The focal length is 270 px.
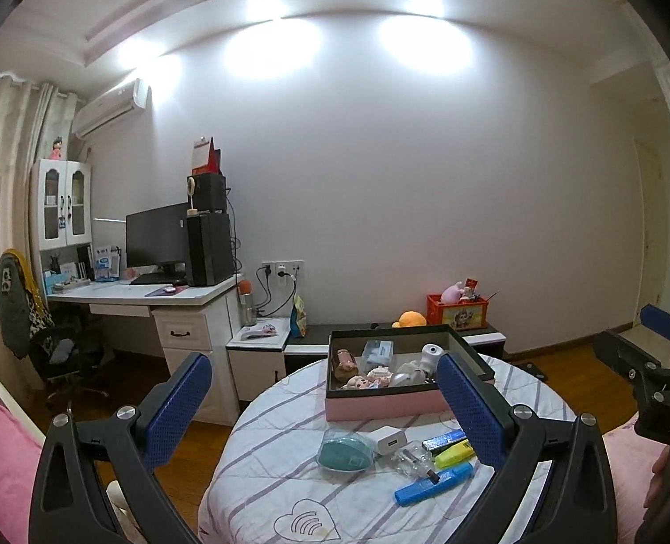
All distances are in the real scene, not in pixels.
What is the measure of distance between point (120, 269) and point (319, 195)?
1.567 meters

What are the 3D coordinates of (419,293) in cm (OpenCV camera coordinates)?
(50.3, 12.4, 157.0)

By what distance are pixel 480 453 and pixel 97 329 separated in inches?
85.79

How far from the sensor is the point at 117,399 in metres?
1.206

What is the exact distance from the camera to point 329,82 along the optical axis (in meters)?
1.370

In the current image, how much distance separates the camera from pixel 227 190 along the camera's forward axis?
4.783 ft

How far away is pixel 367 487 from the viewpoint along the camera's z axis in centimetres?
24.2

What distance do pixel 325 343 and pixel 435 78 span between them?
1744 millimetres

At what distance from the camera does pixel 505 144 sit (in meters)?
1.394

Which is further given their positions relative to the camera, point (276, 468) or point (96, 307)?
point (96, 307)

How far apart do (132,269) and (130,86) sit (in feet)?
4.595

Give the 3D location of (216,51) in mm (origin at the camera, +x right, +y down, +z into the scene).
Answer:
(-817, -1577, 1326)

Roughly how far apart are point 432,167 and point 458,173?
0.557 feet

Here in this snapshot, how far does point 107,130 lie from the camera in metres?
1.430

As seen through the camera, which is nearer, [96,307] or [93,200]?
[96,307]

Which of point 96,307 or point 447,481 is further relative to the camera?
point 96,307

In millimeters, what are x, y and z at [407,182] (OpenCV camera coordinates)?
(416, -508, 1466)

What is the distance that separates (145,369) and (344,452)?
2.069 metres

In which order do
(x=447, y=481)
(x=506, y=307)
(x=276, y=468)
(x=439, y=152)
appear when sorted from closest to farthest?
(x=447, y=481) → (x=276, y=468) → (x=439, y=152) → (x=506, y=307)

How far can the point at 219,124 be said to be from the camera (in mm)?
1428

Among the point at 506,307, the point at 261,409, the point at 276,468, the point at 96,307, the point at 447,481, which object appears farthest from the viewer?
the point at 506,307

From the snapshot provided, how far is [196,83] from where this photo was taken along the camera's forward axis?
1373 mm

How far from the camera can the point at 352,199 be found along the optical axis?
149.1 cm
